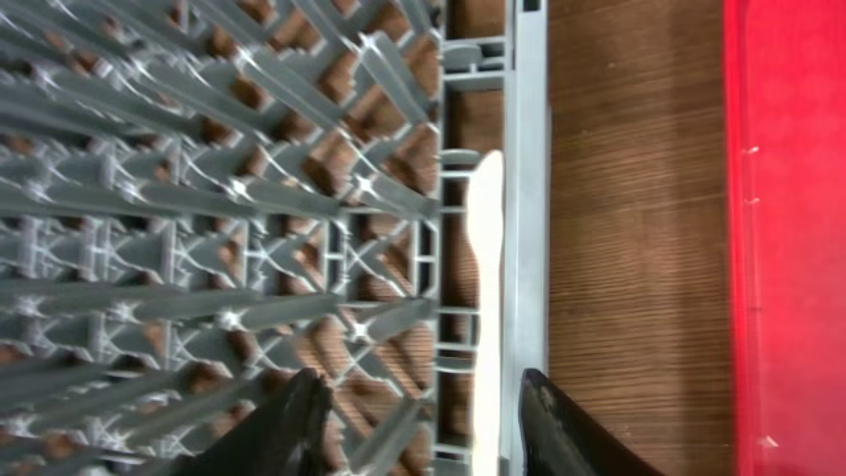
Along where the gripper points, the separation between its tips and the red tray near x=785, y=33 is 16.0 centimetres.
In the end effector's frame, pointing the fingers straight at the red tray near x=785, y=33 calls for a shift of 17.7 centimetres to the right and 7.1 centimetres up.
